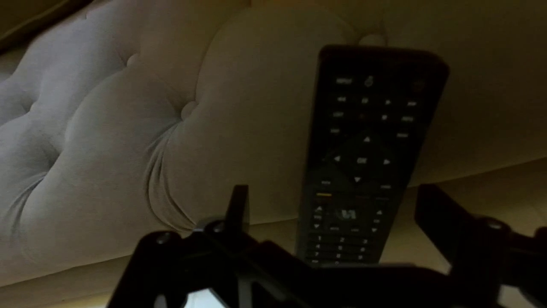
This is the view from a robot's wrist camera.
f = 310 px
Q1. Check: the black remote control at (368, 149) nearer than 400 mm to camera? Yes or no?
A1. Yes

Q2. Which of the two, pixel (492, 78) or pixel (55, 57), is further from the camera? Reply in plain English.
A2. Pixel (55, 57) sits farther back.

Q3. How far is pixel (169, 30) from me, looking through this camera? Reply in plain English.
A3. It's 327 mm away.

Q4. which one closer to camera, pixel (504, 78) or pixel (5, 111)? Reply in plain English.
A4. Pixel (504, 78) sits closer.

Q5. What depth does the camera see pixel (134, 244) at? Reply in plain English.
A5. It's roughly 253 mm from the lens.

